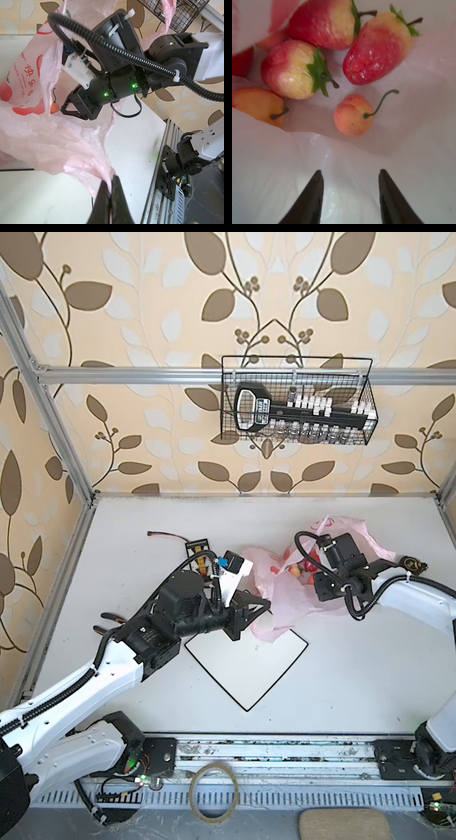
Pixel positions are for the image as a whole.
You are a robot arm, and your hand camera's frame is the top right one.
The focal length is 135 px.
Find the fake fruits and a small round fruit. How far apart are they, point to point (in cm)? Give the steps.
Fake fruits: pixel (297, 70), depth ≈ 12.4 cm
Small round fruit: pixel (352, 116), depth ≈ 13.7 cm
Gap across the image ≈ 6.5 cm
Depth gap = 13.7 − 12.4 = 1.3 cm
Straight-line distance = √(gap across the image² + depth gap²) = √(6.5² + 1.3²) = 6.6 cm
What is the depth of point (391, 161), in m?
0.15
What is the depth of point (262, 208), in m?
0.15
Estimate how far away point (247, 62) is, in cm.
16.0
